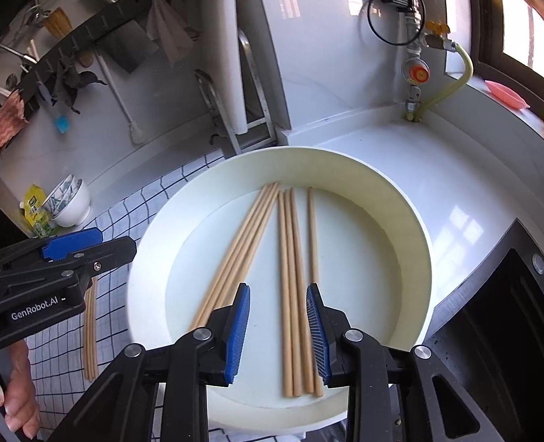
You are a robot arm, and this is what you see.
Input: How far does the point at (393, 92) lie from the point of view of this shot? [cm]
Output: 38.5
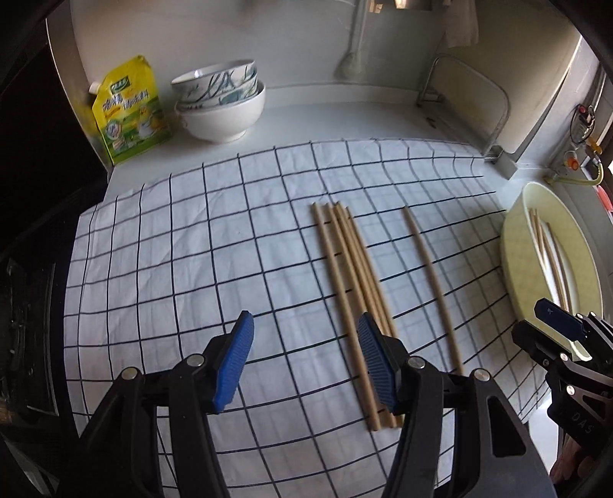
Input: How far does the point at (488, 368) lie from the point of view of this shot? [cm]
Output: 18.0
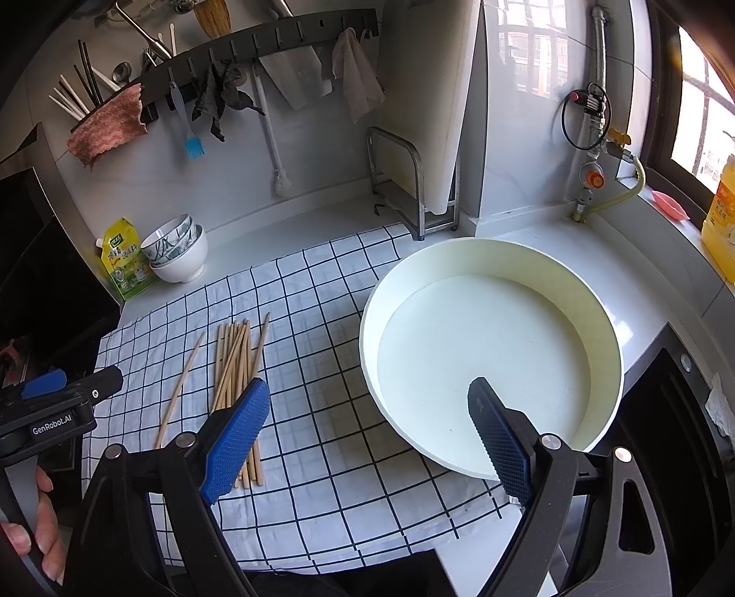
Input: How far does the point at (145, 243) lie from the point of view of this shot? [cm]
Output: 41.8
